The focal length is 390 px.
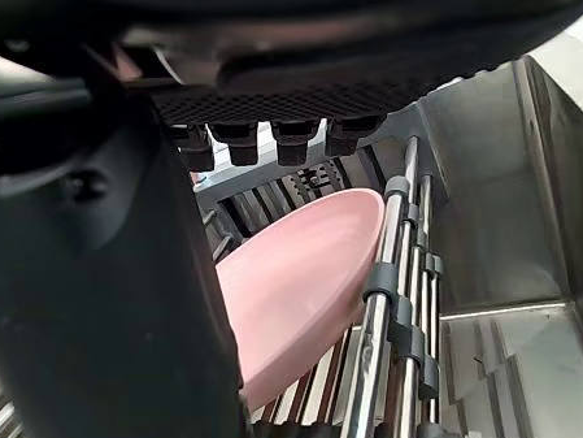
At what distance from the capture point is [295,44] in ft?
0.17

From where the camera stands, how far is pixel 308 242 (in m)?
0.30

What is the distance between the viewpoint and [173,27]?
4.8 cm

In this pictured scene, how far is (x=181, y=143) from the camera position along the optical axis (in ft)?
0.37

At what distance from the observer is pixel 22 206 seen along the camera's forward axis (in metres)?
0.04

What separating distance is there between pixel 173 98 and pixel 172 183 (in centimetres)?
1.7

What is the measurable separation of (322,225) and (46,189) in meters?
0.26

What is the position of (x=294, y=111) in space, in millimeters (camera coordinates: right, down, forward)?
(0, -21, 77)

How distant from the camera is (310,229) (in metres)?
0.30

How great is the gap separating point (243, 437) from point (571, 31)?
34.1 centimetres

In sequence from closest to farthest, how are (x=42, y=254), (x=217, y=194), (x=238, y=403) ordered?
(x=42, y=254), (x=238, y=403), (x=217, y=194)

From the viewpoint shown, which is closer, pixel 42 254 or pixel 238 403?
pixel 42 254

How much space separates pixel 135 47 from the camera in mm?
51

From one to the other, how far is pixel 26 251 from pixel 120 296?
1.2 cm

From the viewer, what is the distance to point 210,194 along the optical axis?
41.3 centimetres

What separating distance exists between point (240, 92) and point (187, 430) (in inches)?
2.15

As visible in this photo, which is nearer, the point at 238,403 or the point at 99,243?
the point at 99,243

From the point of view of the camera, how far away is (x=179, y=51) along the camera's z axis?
5.2 cm

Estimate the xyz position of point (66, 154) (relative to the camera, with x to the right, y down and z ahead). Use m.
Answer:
(-0.028, -0.008, 0.048)

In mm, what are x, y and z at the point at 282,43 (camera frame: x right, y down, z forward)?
(-1, -22, 51)

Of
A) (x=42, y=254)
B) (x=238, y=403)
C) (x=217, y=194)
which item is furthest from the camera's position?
(x=217, y=194)

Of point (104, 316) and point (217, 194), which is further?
point (217, 194)
